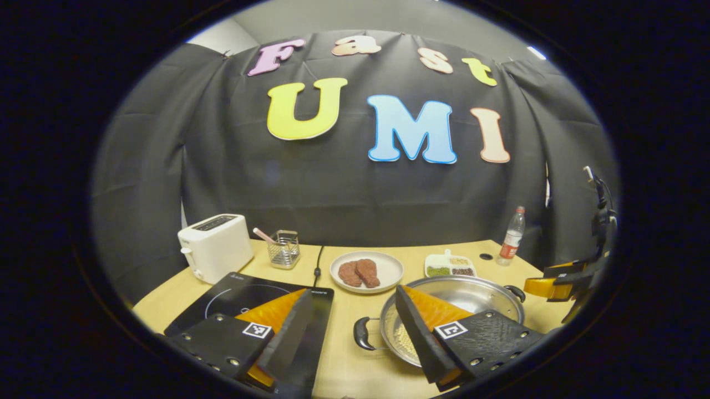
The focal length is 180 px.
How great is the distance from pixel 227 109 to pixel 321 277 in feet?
3.11

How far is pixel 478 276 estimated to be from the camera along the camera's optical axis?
0.40 meters

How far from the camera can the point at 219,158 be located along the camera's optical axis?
630 mm

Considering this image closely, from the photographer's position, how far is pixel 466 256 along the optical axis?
1.746 feet

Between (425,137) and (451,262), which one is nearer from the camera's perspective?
(451,262)

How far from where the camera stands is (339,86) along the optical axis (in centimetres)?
58.2

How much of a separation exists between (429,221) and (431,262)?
239 millimetres

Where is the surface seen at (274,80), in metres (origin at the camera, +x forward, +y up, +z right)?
(0.570, 0.657, -0.376)

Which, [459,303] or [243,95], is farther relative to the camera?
[243,95]

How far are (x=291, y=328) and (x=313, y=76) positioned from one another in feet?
2.91

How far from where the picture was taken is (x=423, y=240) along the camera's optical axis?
708 millimetres

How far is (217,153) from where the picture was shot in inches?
24.57

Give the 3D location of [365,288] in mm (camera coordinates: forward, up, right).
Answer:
(416, -254, 29)

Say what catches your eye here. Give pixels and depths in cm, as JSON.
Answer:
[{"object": "white toaster", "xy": [215, 246], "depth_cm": 35.2}]

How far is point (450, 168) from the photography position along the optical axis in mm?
648

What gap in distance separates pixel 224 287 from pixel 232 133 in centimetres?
72.0

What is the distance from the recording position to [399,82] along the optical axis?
57.7 cm

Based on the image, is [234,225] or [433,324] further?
[234,225]
